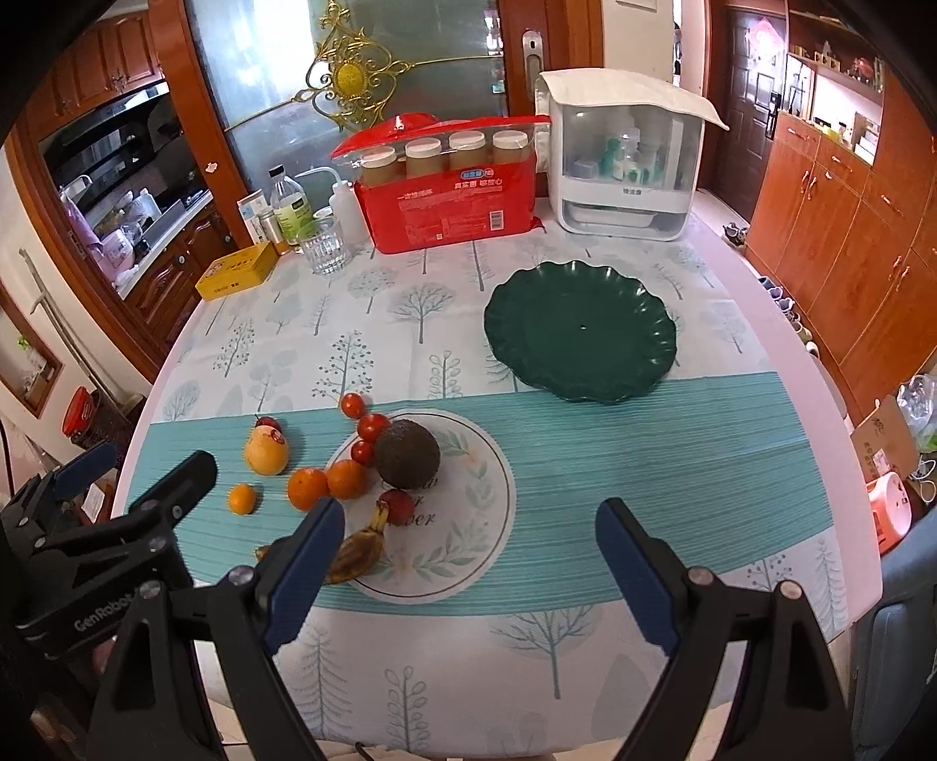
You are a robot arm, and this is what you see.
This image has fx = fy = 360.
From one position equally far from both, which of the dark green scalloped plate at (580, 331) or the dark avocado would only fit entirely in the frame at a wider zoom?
the dark green scalloped plate
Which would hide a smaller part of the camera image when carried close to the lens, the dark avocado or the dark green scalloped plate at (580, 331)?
the dark avocado
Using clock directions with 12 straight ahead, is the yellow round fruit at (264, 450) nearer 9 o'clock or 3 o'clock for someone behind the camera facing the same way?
9 o'clock
